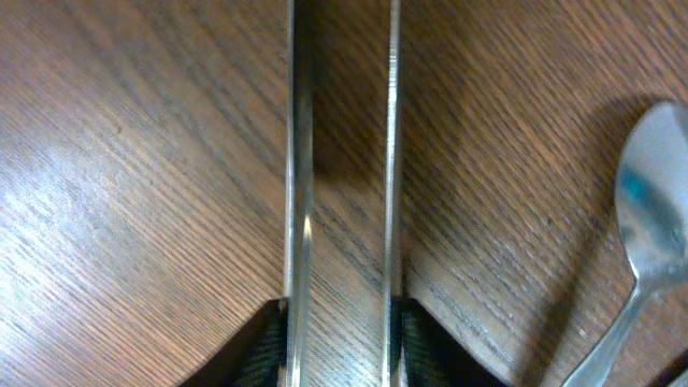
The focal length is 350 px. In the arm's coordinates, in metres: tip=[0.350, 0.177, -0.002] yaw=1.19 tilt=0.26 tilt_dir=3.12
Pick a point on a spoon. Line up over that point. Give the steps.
Spoon: at (650, 194)
Spot straight below the gripper: (344, 301)
Gap right in the picture ≈ 0.080 m
Gap up in the picture ≈ 0.035 m
Picture right, in the arm's axes = (cos(yaw), sin(yaw)) = (cos(1.19), sin(1.19)) = (0.372, 0.928)
Picture up, in the arm's axes = (-sin(yaw), cos(yaw)) = (-0.928, 0.372)
Move = gap right × picture right + gap up × picture up = 0.080 × (0.372, 0.928) + 0.035 × (-0.928, 0.372) = (-0.003, 0.087) m
Goal = tip + move = (0.350, 0.177) + (-0.003, 0.087) = (0.347, 0.264) m
Length of the move = √((-0.003)² + 0.087²) = 0.087 m
Lined up to begin with (within 0.02 m)? 0.087 ≥ 0.02, so no
